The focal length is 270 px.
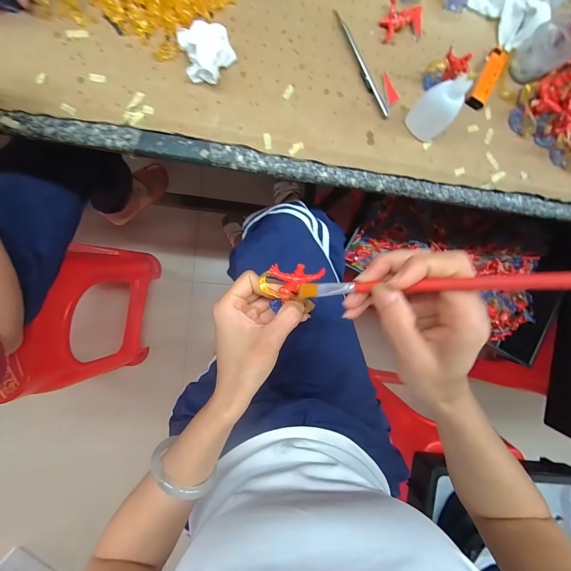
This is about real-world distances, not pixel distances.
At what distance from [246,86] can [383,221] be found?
0.360m

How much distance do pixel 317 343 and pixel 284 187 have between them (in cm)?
67.4

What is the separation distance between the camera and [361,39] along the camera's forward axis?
34.0cm

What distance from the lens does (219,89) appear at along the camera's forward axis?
317 mm

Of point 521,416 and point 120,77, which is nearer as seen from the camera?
point 120,77

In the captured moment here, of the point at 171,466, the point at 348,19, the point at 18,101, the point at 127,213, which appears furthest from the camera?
the point at 127,213

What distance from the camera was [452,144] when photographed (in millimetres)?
356

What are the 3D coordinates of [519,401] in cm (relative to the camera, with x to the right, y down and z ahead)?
(103.8, 51.7, 121.5)

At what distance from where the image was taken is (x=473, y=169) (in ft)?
1.184

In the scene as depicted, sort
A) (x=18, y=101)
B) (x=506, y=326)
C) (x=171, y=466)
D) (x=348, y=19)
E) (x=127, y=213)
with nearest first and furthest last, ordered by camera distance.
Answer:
(x=171, y=466), (x=18, y=101), (x=348, y=19), (x=506, y=326), (x=127, y=213)

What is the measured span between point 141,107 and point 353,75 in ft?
0.834

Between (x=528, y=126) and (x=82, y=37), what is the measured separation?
1.801 ft

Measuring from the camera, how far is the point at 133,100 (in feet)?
1.004

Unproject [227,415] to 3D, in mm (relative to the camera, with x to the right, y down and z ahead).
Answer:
(-49, 110, 231)

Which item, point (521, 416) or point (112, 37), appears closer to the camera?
point (112, 37)

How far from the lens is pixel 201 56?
0.285 meters

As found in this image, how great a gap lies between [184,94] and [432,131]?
0.293 meters

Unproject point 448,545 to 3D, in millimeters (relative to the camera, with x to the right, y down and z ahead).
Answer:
(128, 204, 215)

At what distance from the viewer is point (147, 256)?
98.2 centimetres

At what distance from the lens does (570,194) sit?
0.382 metres

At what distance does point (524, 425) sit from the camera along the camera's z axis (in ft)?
4.036

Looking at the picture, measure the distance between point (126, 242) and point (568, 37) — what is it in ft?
4.326
